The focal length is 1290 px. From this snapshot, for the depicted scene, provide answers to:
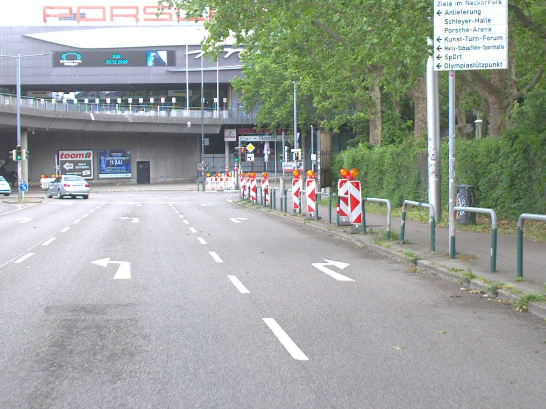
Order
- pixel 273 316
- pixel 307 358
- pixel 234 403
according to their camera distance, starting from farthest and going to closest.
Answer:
pixel 273 316
pixel 307 358
pixel 234 403

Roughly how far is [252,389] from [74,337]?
2962mm

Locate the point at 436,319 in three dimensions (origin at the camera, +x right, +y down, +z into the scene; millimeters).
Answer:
(1750, 1222, 13896)

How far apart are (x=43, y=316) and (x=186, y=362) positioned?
11.7ft

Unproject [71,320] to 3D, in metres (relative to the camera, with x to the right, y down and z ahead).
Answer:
(-2.06, 1.18, 13.19)

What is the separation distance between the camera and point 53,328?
12456mm

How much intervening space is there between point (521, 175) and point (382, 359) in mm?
21003

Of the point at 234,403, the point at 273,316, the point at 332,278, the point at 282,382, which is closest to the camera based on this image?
the point at 234,403

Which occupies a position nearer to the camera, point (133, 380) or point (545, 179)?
point (133, 380)

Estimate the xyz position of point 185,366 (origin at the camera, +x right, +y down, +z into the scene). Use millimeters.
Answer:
(-688, 1273, 10184)

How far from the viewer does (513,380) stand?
382 inches

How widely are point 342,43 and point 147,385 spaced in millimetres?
47691

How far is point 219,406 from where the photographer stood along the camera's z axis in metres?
8.43

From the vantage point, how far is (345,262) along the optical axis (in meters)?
22.8

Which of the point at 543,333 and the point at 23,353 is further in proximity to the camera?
the point at 543,333

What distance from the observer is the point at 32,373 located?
9.73m

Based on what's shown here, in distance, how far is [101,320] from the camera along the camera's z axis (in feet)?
43.3

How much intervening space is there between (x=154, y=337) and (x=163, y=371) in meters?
1.94

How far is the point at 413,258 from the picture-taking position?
76.2 feet

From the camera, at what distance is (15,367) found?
9992 millimetres

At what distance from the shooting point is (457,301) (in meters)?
16.0

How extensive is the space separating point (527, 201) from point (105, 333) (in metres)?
20.4
